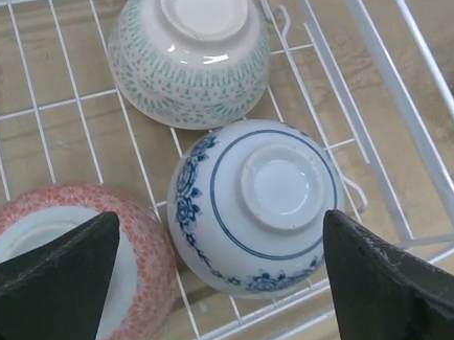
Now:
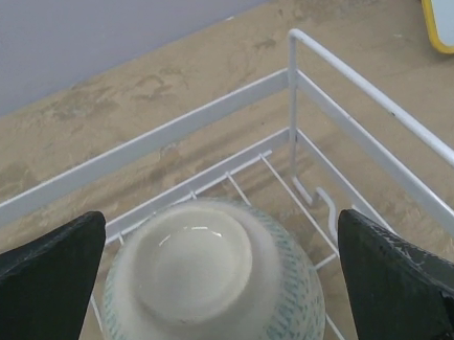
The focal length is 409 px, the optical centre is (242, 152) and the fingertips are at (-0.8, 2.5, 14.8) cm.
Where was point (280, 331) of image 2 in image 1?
[248, 69]
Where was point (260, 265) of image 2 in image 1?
[249, 24]
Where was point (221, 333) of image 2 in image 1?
[214, 53]
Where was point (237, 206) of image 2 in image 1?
out of view
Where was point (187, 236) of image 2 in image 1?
out of view
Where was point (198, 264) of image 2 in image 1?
[209, 8]
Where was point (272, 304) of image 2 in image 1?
[248, 51]
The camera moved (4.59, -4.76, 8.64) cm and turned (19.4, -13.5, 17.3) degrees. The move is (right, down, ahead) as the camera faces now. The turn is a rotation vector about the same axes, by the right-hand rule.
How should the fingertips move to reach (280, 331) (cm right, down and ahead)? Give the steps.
Same point in image 1: (248, 69)
Lens distortion: small
Corrected for the turn = (248, 69) rotated by (-19.4, 13.5, -17.3) degrees = (341, 194)
Disparity in y = 194 - 331 = -137 px
Pixels from centre = 194 - 152 = 42 px
Depth = (focal length * move down - pixels from centre * move ahead) / disparity = (409 * (-4.76) - 42 * 8.64) / (-137) = (-1946.84 - 362.88) / (-137) = -2309.72 / (-137) = 16.9 cm
Right of the camera = (x - centre x) * depth / focal length = (280 - 242) * 16.9 / 409 = 1.6 cm
Down from the camera = (y - centre y) * depth / focal length = (331 - 152) * 16.9 / 409 = 7.4 cm
Offset = (right, down, depth) - fingertips = (1.6, 7.4, 16.9) - (-0.8, 2.5, 14.8) = (2.4, 4.9, 2.1) cm
Between the fingers? no
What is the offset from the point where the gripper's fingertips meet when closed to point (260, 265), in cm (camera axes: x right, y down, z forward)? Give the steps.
Same point in image 1: (249, 24)
Lens distortion: small
Corrected for the turn = (249, 24) rotated by (-19.4, 13.5, -17.3) degrees = (327, 153)
Disparity in y = 153 - 265 = -112 px
Pixels from centre = 153 - 152 = 1 px
Depth = (focal length * move down - pixels from centre * move ahead) / disparity = (409 * (-4.76) - 1 * 8.64) / (-112) = (-1946.84 - 8.64) / (-112) = -1955.48 / (-112) = 17.5 cm
Right of the camera = (x - centre x) * depth / focal length = (260 - 242) * 17.5 / 409 = 0.8 cm
Down from the camera = (y - centre y) * depth / focal length = (265 - 152) * 17.5 / 409 = 4.8 cm
Offset = (right, down, depth) - fingertips = (0.8, 4.8, 17.5) - (-0.8, 2.5, 14.8) = (1.6, 2.3, 2.7) cm
Between the fingers? no
